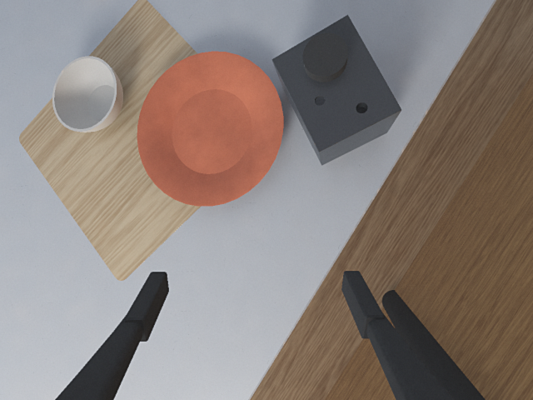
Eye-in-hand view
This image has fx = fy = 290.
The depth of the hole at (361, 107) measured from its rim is 1.1cm.
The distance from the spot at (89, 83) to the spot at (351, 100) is 35.0cm.
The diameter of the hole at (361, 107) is 1.0cm.
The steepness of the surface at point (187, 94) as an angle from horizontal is 22 deg.
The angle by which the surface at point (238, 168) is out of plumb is 67 deg.
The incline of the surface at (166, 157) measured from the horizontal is 22 deg.
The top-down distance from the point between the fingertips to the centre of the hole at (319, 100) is 13.0cm.
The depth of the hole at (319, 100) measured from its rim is 0.3cm.
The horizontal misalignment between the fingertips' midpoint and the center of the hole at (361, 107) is 13.0cm.
